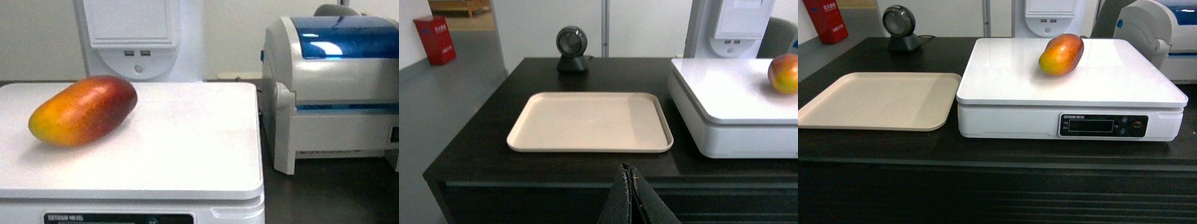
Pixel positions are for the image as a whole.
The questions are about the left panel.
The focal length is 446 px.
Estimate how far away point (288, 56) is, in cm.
51.4
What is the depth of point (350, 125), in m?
0.533
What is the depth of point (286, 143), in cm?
54.7
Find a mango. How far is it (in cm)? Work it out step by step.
Location: (82, 109)
Edges: (40, 140), (130, 84)
Apparent size = √((130 − 40)² + (140 − 84)²) = 106 px
Real size ≈ 10.9 cm
Distance = focal length × real size ÷ apparent size = 446 × 10.9 ÷ 106 = 45.9 cm
